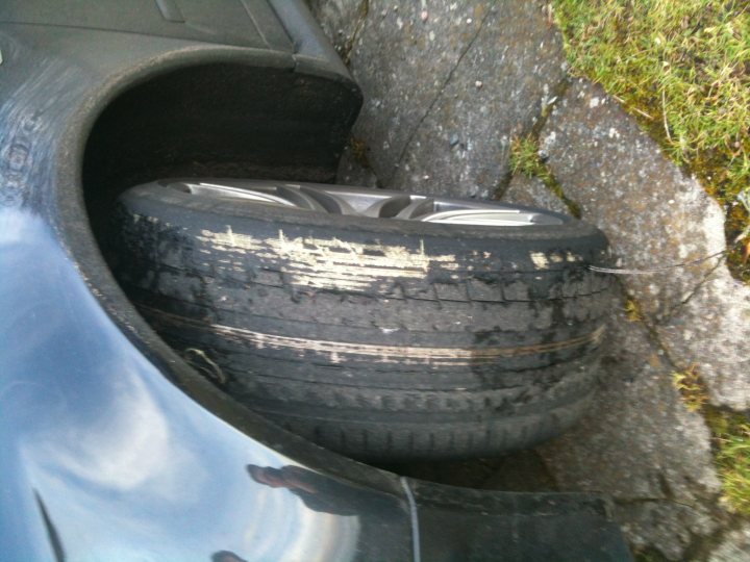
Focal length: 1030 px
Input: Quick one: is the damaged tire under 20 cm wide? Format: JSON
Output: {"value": false}
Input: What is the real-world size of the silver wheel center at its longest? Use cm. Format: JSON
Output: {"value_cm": 48.9}
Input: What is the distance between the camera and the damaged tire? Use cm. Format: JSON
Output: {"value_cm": 99.6}
